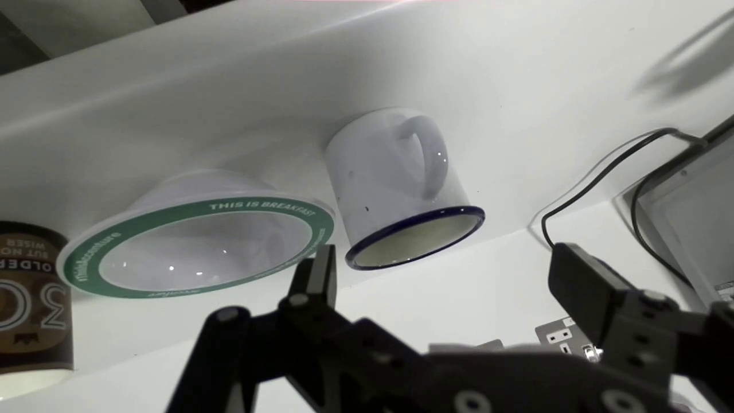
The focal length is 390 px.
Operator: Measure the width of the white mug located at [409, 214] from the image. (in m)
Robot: Roughly 0.073 metres.
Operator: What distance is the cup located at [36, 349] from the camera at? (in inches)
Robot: Roughly 8.7 inches.
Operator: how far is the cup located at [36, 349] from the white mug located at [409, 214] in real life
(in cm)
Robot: Roughly 22.1 centimetres.
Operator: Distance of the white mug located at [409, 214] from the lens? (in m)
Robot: Roughly 0.215 metres.
